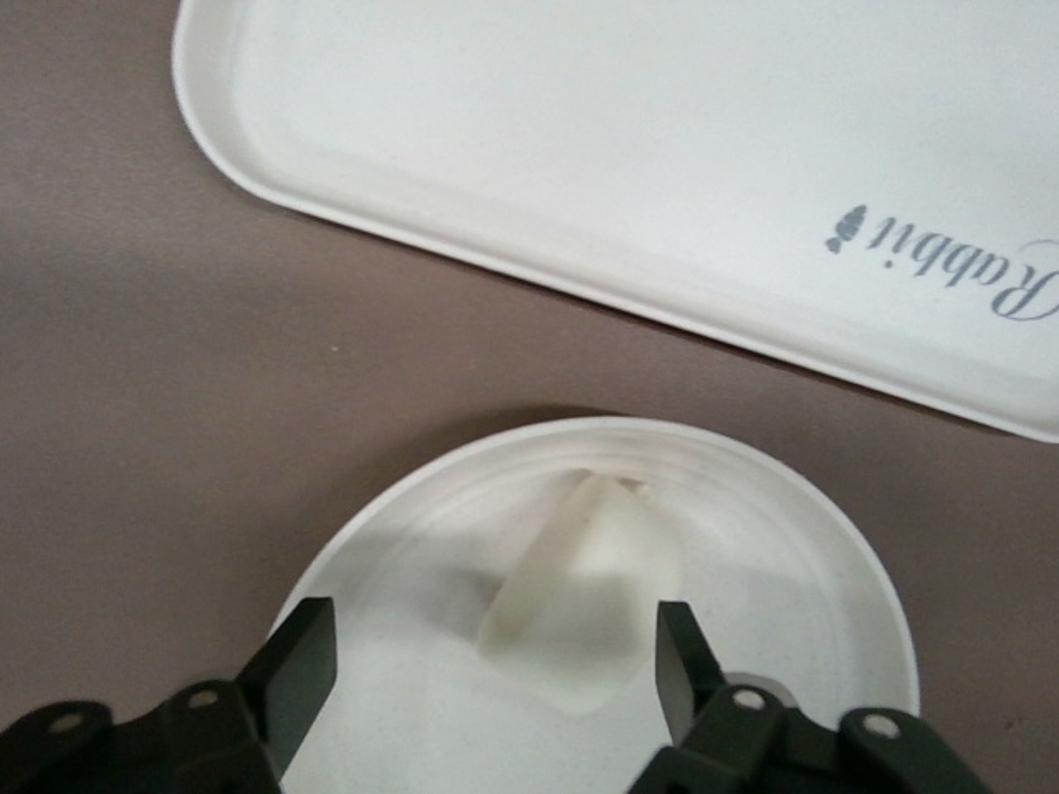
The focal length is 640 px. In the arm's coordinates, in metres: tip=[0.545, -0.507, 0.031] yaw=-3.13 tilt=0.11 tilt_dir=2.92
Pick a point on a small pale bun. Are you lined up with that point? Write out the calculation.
Small pale bun: at (579, 579)
Where the gripper would land: (491, 619)
Offset right in the picture ≈ 0.023 m
Offset up in the picture ≈ 0.014 m
Picture right, in the arm's axes = (cos(yaw), sin(yaw)) = (cos(-3.13), sin(-3.13)) = (-1.000, -0.012)
Picture up, in the arm's axes = (-sin(yaw), cos(yaw)) = (0.012, -1.000)
Move = offset right × picture right + offset up × picture up = 0.023 × (-1.000, -0.012) + 0.014 × (0.012, -1.000) = (-0.023, -0.014) m
New position = tip + move = (0.545, -0.507) + (-0.023, -0.014) = (0.522, -0.521) m
Length of the move = √((-0.023)² + (-0.014)²) = 0.027 m
Lined up (within 0.02 m)? 0.027 ≥ 0.02, so no
